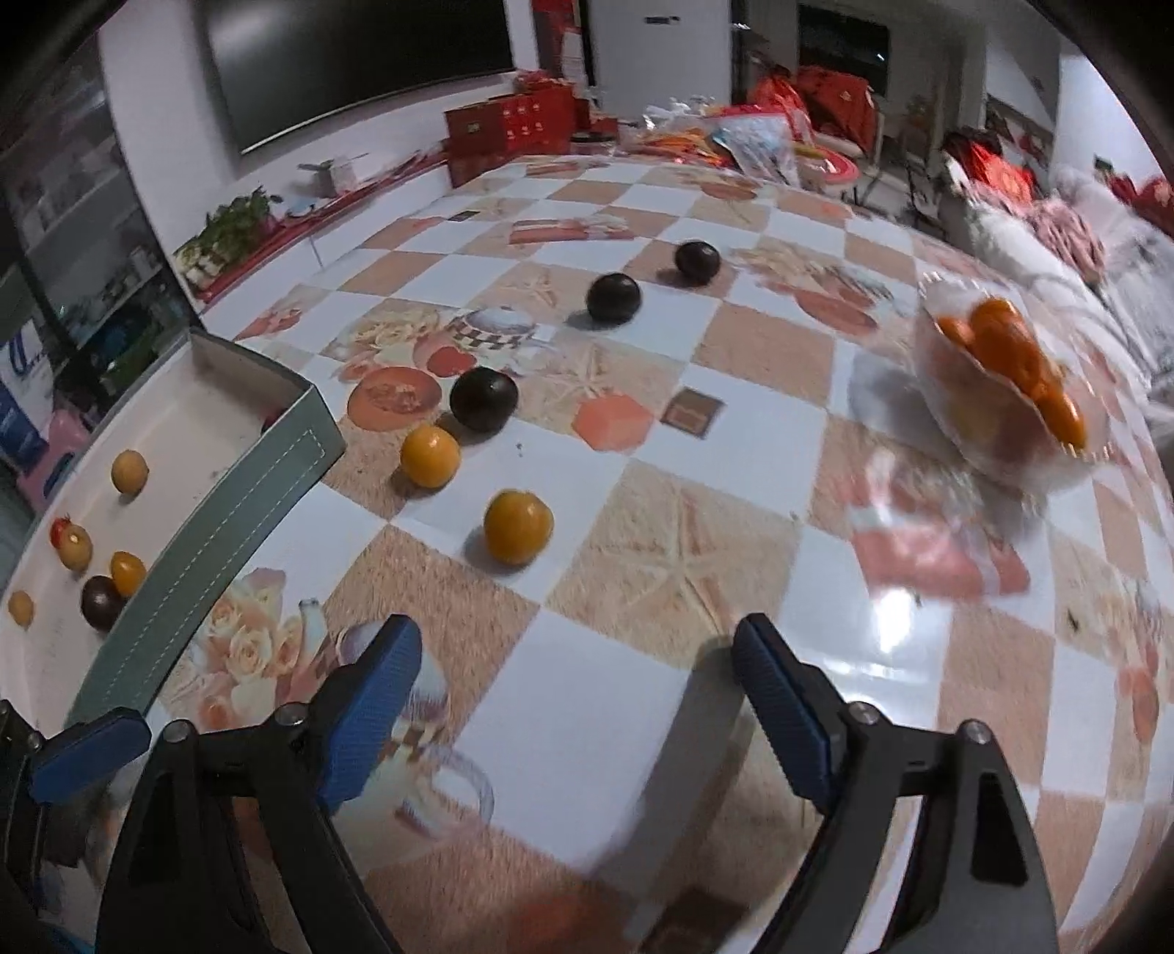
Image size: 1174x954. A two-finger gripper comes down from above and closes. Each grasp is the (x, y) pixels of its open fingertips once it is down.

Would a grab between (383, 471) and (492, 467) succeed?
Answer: Yes

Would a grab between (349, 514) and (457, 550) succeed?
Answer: No

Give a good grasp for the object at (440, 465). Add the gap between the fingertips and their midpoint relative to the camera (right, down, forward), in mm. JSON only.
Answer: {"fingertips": [[384, 456], [491, 478]], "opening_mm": 47, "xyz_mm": [-52, -13, 158]}

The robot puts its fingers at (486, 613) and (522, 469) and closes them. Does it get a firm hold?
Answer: Yes

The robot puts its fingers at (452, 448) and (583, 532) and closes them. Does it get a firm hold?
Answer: No

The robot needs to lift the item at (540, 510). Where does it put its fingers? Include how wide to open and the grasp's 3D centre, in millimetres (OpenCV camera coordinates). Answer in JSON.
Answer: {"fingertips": [[458, 561], [586, 514]], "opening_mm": 43, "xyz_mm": [-17, 11, 139]}

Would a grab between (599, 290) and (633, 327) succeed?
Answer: Yes

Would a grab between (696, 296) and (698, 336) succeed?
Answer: No

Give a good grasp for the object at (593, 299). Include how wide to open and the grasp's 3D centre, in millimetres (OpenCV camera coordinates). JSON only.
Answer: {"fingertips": [[542, 303], [688, 316]], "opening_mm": 74, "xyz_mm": [19, -96, 208]}

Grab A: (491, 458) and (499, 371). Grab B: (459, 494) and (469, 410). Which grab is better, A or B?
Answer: A

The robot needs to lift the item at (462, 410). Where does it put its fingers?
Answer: [[437, 420], [539, 394]]

